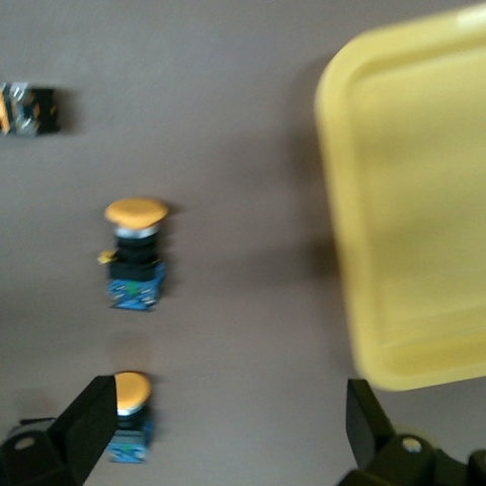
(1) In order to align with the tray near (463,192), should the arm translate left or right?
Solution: Right, as far as I can tell.
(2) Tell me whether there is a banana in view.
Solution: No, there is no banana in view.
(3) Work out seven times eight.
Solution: Fifty-six
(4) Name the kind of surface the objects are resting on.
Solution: A plain grey surface
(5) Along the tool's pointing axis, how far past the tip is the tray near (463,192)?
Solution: The tray near (463,192): 130 mm.
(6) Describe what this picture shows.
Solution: A gripper's black fingers are seen over a grey surface with a yellow tray on the right and a few small push-button-like parts with orange-yellow caps on the left.
